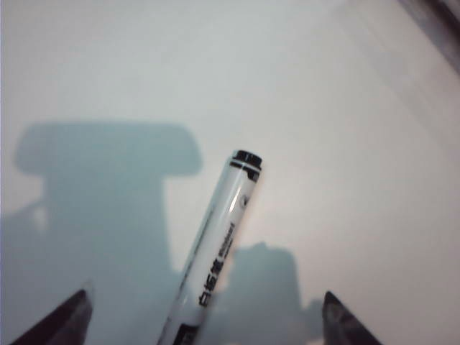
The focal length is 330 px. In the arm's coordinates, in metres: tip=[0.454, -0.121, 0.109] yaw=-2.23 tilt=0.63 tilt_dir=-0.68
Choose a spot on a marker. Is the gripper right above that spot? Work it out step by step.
Marker: at (216, 241)
Spot straight below the gripper: (213, 272)
Gap right in the image ≈ 0.002 m
Gap up in the image ≈ 0.014 m
Image right, in the arm's axes = (cos(yaw), sin(yaw)) = (cos(-2.23), sin(-2.23)) = (-0.612, -0.790)
Image up, in the arm's axes = (-sin(yaw), cos(yaw)) = (0.790, -0.612)
Move = gap right · image right + gap up · image up = 0.002 · (-0.612, -0.790) + 0.014 · (0.790, -0.612) = (0.010, -0.010) m
Target = tip + move = (0.454, -0.121) + (0.010, -0.010) = (0.464, -0.131) m
Distance to move = √(0.010² + (-0.010)²) = 0.014 m
Lined up (within 0.02 m)? 0.014 < 0.02, so yes
